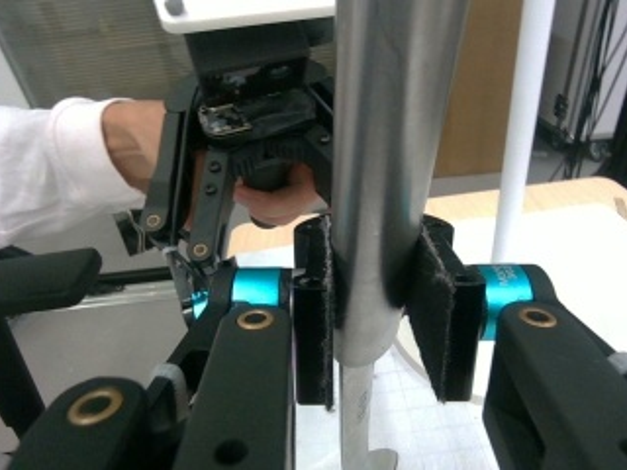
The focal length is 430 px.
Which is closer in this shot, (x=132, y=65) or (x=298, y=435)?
(x=298, y=435)

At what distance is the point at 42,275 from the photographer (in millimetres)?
466

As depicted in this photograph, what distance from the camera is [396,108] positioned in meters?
0.067

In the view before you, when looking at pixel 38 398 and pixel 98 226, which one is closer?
pixel 38 398

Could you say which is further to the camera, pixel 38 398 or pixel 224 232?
pixel 38 398

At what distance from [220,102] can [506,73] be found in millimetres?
1977

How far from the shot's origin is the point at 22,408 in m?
0.541

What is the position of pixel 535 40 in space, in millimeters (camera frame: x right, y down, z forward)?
(143, -125, 267)

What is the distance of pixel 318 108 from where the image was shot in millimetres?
194

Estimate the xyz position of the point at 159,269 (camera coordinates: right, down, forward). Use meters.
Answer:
(-0.589, 0.131, 1.651)

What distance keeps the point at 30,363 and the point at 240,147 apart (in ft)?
5.210

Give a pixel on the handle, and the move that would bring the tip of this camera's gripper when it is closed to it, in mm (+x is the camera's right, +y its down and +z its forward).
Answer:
[390,147], offset (1, -21, -41)

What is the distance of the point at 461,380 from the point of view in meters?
0.080

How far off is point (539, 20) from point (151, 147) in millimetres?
261

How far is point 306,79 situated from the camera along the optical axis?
0.192m

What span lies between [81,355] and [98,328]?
0.116 metres

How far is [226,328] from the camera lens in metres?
0.067

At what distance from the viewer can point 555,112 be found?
194.6 centimetres
